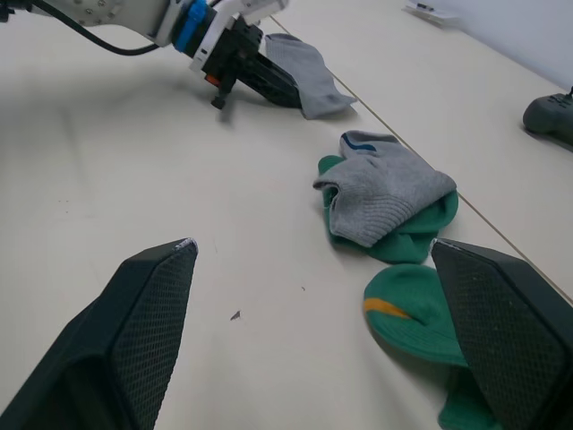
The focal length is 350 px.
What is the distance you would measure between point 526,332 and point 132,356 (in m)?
0.073

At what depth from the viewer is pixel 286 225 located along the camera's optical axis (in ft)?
0.817

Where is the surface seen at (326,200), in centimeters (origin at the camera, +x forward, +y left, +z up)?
(25.8, -3.0, 0.9)

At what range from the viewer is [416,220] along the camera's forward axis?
0.256 m

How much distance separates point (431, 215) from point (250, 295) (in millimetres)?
150

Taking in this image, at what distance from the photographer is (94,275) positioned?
19.6cm

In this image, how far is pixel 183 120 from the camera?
317 mm

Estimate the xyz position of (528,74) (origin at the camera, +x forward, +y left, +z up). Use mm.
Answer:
(578, -407, 230)

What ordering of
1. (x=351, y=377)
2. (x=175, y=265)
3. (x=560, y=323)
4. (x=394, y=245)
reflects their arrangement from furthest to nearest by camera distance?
(x=394, y=245) → (x=351, y=377) → (x=175, y=265) → (x=560, y=323)

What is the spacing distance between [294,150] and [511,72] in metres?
0.480

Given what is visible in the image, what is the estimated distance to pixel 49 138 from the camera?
271 millimetres

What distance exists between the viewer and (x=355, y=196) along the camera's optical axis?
23.9 cm

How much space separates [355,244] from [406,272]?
0.039 m

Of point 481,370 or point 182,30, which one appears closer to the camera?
point 481,370

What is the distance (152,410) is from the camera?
0.231ft

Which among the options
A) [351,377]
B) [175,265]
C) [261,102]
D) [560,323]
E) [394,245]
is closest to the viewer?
[560,323]

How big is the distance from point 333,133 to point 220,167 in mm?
125

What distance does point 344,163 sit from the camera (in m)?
0.263

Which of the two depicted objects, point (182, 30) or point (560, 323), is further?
point (182, 30)

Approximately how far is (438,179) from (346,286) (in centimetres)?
11.4

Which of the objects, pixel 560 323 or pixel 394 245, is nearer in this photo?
pixel 560 323

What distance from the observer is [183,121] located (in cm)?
31.5

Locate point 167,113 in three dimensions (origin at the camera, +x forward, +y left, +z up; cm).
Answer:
(32.0, 10.8, 9.1)
